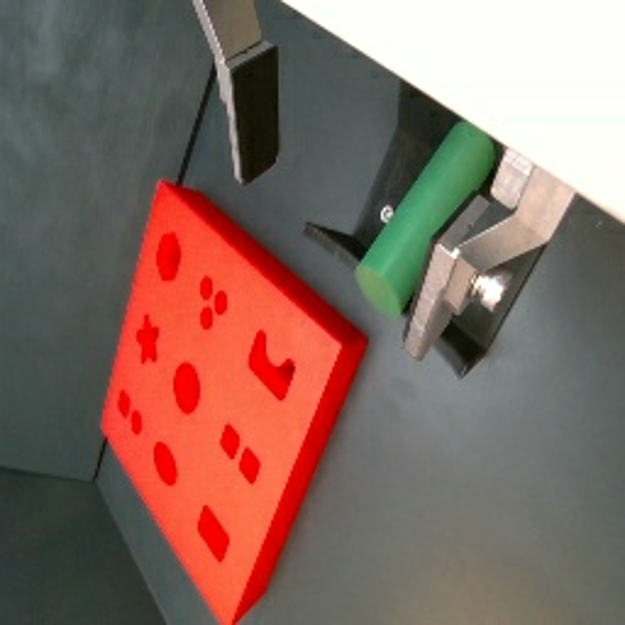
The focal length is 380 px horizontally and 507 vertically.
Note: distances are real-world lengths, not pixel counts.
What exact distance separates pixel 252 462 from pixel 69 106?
0.317 meters

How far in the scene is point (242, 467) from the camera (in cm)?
32.3

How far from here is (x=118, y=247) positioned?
0.432 meters

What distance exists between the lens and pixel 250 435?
1.031 ft

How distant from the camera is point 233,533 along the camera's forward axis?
327mm

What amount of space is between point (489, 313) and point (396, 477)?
0.388 ft

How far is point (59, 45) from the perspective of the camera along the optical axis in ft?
1.171

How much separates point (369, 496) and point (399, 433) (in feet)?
0.161

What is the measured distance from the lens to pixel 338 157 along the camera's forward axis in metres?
0.321

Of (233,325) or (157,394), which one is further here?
(157,394)

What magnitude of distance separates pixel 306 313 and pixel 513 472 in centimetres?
16.4

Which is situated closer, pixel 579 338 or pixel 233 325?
pixel 579 338

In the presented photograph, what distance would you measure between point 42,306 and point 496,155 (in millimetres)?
475

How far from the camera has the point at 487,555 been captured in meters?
0.265

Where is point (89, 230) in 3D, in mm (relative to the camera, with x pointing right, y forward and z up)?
(-239, 420, 70)

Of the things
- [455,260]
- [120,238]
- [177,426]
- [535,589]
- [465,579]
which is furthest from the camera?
[120,238]

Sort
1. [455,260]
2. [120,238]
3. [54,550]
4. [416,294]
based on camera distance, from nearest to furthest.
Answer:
1. [455,260]
2. [416,294]
3. [120,238]
4. [54,550]

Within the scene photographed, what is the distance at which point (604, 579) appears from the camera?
0.230m

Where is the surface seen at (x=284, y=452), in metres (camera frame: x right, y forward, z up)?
(-0.016, 0.297, -0.080)

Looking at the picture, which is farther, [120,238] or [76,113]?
[120,238]

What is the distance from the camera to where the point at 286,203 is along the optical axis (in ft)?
1.148

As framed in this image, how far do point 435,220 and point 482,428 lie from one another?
121mm

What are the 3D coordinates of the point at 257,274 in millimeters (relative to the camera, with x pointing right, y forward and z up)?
(-38, 307, 24)
